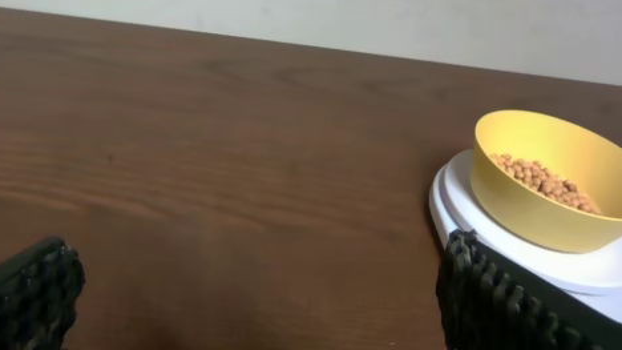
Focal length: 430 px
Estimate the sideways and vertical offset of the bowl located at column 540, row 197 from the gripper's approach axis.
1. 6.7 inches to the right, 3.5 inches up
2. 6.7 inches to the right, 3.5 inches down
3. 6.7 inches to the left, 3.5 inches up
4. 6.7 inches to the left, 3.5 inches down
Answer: 2.
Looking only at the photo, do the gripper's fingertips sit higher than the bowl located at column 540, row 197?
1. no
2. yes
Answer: 1.
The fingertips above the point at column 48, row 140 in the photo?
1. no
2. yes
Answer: 1.
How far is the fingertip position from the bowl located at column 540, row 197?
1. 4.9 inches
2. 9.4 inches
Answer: 2.
